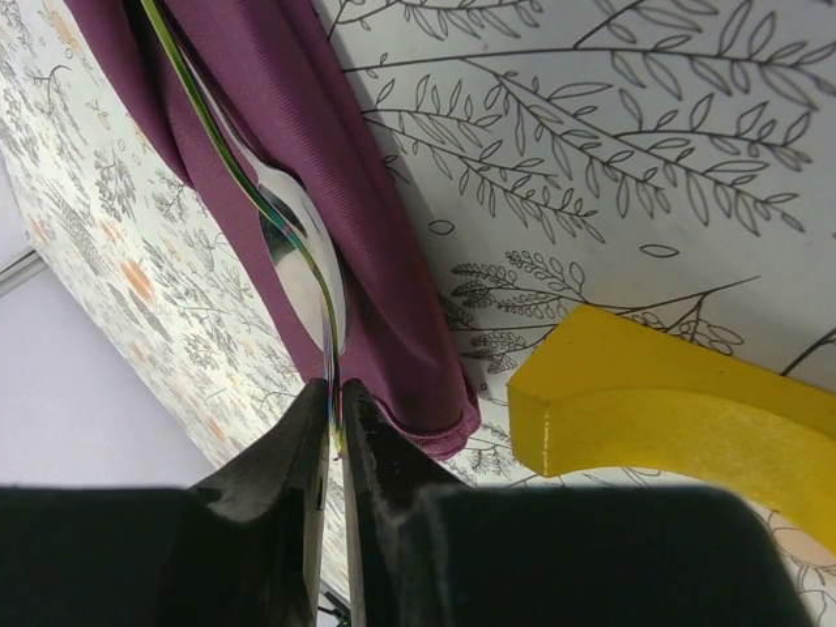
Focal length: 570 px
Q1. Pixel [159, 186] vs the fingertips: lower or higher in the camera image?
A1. higher

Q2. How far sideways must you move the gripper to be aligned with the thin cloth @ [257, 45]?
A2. 15 millimeters to the left

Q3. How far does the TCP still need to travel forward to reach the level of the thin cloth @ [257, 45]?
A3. 32 millimeters

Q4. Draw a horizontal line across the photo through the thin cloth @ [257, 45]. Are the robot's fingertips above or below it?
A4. below

